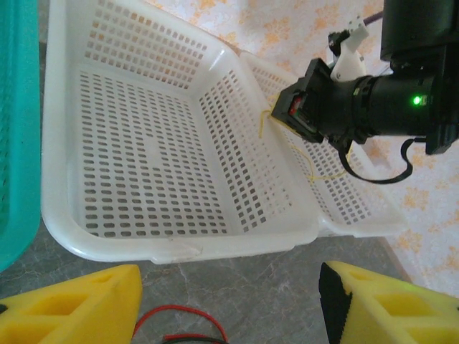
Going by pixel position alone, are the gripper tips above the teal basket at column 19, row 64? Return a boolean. false
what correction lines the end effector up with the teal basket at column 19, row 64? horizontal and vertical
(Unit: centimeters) left 15.5, up 5.4
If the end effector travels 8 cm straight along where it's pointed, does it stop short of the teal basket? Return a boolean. true
